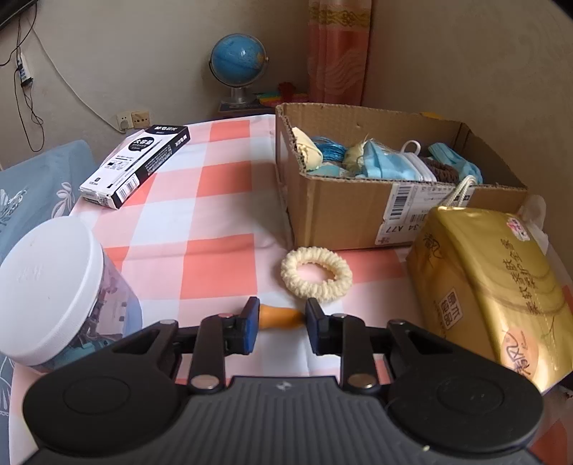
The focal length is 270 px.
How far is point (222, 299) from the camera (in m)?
0.176
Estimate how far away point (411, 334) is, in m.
0.086
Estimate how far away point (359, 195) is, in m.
0.159
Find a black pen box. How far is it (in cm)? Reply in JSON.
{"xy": [118, 178], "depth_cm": 24.5}
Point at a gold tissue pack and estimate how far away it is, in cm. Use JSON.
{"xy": [488, 289], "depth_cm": 10.7}
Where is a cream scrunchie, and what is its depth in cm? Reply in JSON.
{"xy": [331, 289], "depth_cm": 17.0}
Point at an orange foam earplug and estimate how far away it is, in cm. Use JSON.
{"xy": [271, 317], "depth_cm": 15.5}
